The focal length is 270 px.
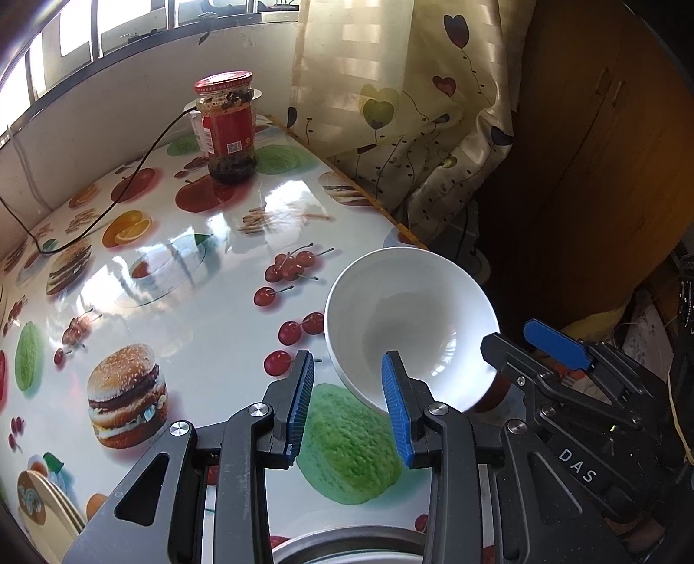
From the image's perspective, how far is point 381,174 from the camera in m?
0.415

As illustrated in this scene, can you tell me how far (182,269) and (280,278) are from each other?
0.323ft

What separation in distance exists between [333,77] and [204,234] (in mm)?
310

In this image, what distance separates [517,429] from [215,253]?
0.257 m

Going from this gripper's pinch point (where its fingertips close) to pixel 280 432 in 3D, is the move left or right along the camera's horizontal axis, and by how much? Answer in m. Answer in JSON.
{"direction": "left", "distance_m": 0.019}

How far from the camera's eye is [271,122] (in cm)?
40.4

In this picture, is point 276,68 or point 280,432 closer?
point 280,432

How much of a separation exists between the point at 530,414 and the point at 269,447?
0.111 metres

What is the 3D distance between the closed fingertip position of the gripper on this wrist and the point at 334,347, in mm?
10

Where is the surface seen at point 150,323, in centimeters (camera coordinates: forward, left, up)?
(18.5, 16.8, -2.8)

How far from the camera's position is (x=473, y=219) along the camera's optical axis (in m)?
0.602

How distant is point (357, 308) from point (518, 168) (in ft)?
2.594

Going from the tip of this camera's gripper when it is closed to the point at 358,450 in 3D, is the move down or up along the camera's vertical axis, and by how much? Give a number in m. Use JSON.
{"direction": "down", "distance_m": 0.073}

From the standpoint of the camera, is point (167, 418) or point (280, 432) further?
point (167, 418)

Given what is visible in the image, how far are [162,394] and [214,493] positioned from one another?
3.26 inches

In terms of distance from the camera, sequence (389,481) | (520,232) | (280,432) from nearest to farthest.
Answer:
(280,432) < (389,481) < (520,232)

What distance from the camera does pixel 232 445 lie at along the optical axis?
0.061 m

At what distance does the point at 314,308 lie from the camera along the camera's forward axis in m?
0.212

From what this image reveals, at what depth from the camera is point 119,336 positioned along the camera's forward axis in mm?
172

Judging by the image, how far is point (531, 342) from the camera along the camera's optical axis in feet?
0.519

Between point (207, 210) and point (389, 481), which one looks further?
point (207, 210)

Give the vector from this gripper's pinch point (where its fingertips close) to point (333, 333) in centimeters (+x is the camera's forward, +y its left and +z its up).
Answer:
(1.3, 0.6, 1.2)

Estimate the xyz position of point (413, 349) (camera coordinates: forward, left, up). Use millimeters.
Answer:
(173, -46, -39)

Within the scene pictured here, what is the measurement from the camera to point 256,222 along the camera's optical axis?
0.845 ft

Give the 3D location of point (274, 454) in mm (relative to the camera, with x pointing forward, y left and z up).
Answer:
(65, 20, -47)

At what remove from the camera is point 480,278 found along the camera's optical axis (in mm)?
698

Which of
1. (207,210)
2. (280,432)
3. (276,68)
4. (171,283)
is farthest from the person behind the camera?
(276,68)
